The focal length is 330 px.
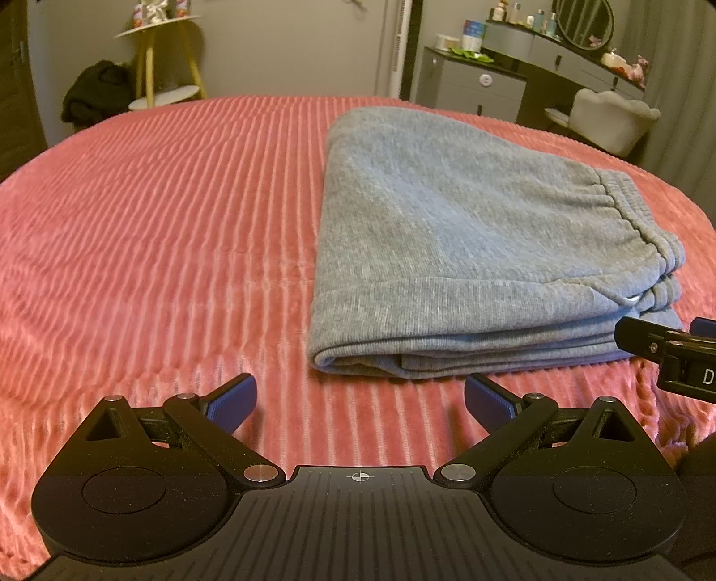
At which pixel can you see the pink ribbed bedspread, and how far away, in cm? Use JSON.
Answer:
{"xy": [156, 246], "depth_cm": 23.5}

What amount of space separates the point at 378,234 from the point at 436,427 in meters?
0.105

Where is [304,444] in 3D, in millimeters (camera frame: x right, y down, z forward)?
(-27, 72, 152)

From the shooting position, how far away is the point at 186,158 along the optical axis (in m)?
0.339

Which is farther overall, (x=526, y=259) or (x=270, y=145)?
(x=270, y=145)

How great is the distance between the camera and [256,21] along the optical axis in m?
1.202

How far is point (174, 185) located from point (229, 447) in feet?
1.033

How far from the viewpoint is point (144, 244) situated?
0.772 feet

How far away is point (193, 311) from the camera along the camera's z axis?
198 millimetres

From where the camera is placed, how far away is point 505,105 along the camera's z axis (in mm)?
1236

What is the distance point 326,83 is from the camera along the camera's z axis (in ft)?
4.951

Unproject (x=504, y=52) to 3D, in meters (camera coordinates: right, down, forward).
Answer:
(0.655, -1.108, 1.129)

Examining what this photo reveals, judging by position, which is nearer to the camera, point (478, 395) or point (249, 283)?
point (478, 395)

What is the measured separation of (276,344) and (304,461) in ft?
0.230

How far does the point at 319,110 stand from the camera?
1.516 feet

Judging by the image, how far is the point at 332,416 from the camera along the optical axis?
0.536 feet

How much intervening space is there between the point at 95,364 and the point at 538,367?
27.7 centimetres

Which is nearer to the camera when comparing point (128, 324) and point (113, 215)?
point (128, 324)
